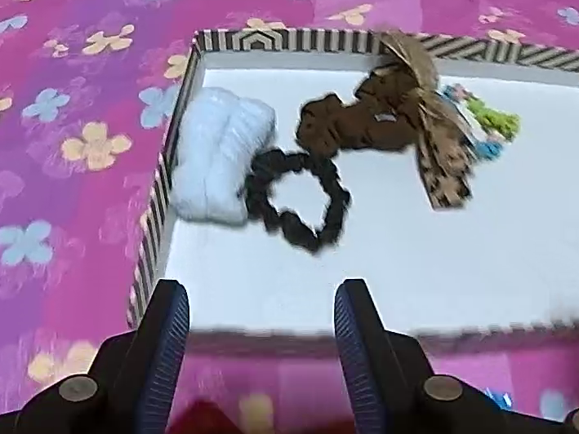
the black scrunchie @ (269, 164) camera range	28.0 centimetres
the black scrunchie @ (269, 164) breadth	5.8 centimetres
